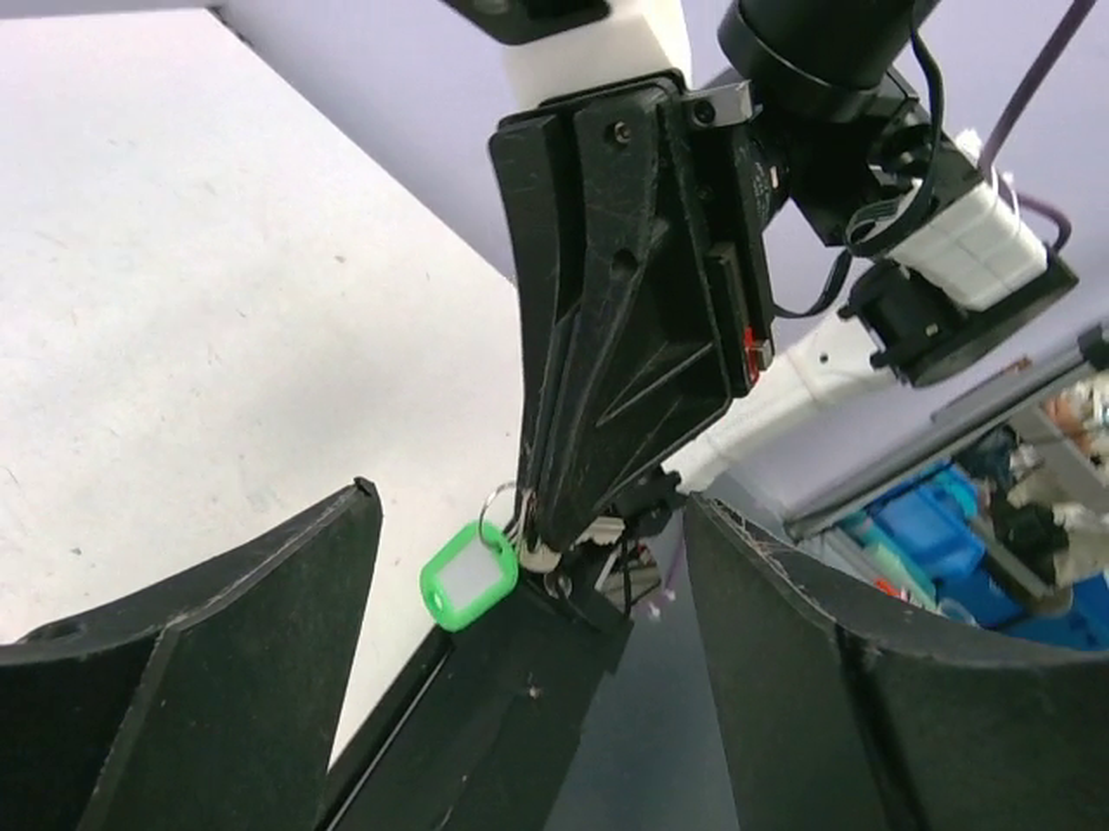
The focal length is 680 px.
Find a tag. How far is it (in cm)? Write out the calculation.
Pixel: (472, 575)
Endpoints: (445, 547), (492, 605)
Size in the image = √((492 − 445)² + (605 − 547)²) = 75 px
Real size ≈ 2.1 cm
Depth = focal length × real size ÷ size in the image = 680 × 2.1 ÷ 75 = 19.0 cm
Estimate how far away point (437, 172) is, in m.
0.881
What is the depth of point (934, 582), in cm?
109.3
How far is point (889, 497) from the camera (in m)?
0.882
